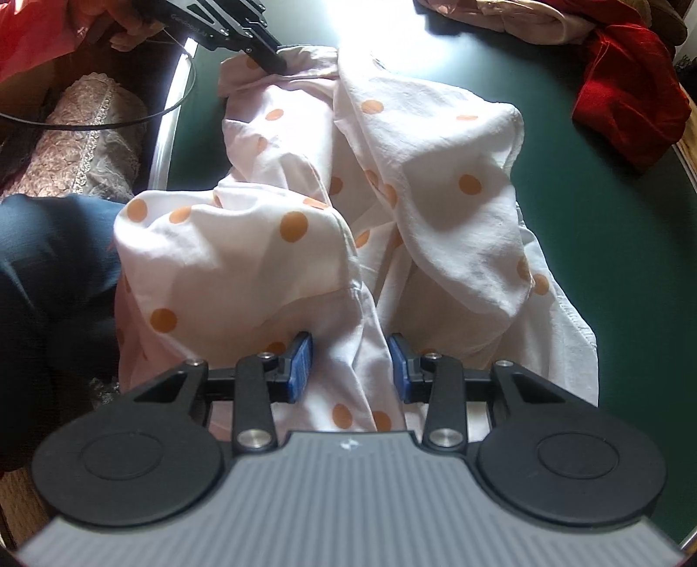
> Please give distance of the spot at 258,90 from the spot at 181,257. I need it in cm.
19 cm
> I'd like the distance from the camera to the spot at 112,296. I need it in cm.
24 cm
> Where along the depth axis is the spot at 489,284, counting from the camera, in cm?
15 cm
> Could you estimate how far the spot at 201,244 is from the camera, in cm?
13 cm
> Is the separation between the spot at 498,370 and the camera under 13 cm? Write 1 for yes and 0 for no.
1
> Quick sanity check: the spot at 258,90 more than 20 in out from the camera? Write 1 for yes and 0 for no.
0
